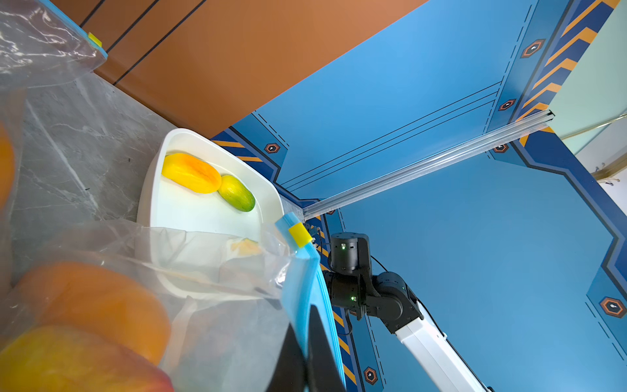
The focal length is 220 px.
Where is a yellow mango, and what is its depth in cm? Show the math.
Pixel: (190, 172)
Opposite edges: (185, 187), (198, 159)
Apparent size = √((198 − 185)² + (187 − 159)²) = 31 px
Physical size ≈ 6.0 cm
Distance from the camera = focal length × physical size ÷ apparent size = 220 × 6.0 ÷ 31 = 42.6 cm
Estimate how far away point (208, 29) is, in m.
0.370
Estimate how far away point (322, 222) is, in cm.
103.2
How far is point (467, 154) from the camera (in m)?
0.816
